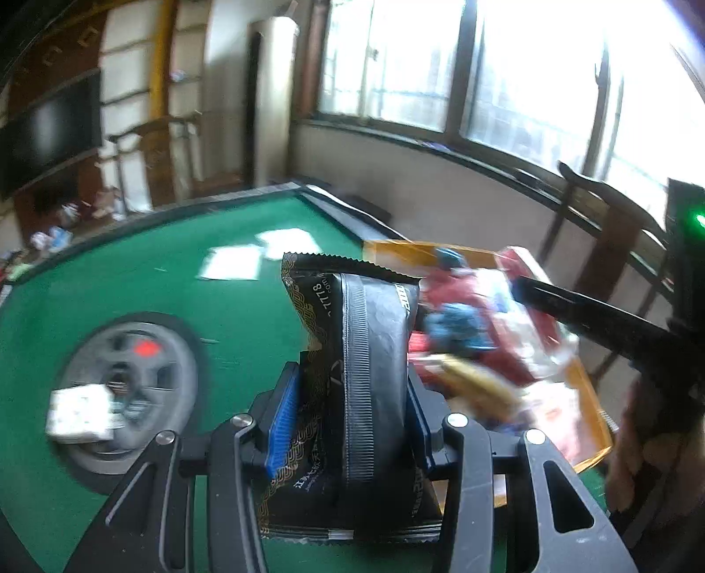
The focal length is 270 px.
the table at <176, 287> distance from viewpoint: 316 mm
depth at the black pouch at <353, 353>: 92 mm
the surface at <229, 360> camera range: 243 mm
lens-to-surface at <135, 396> distance: 187 mm
